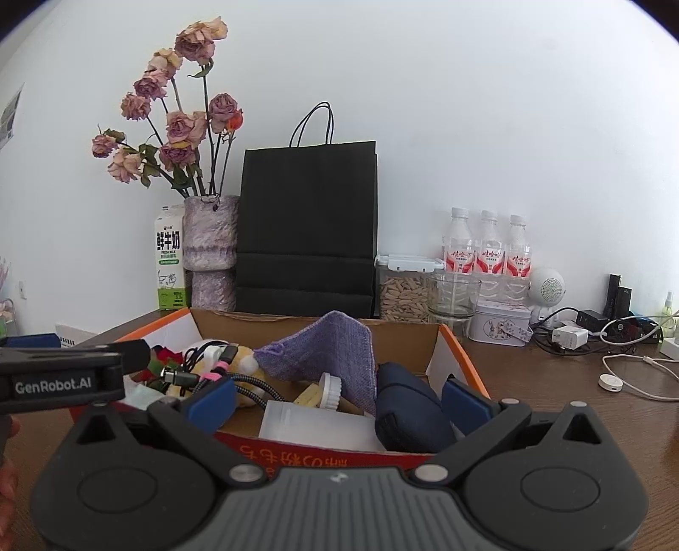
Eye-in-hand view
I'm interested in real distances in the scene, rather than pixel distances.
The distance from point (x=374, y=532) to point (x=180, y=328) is thirty-eight centimetres.
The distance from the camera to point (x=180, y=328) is thirty-six centimetres.
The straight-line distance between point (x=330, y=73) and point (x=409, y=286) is fifty centimetres.
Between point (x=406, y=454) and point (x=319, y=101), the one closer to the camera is point (x=406, y=454).
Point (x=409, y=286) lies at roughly fifty-three centimetres from the camera.
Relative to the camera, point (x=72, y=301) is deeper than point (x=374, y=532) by eighty-one centimetres.
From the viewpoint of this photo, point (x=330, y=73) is fifty-six centimetres away.
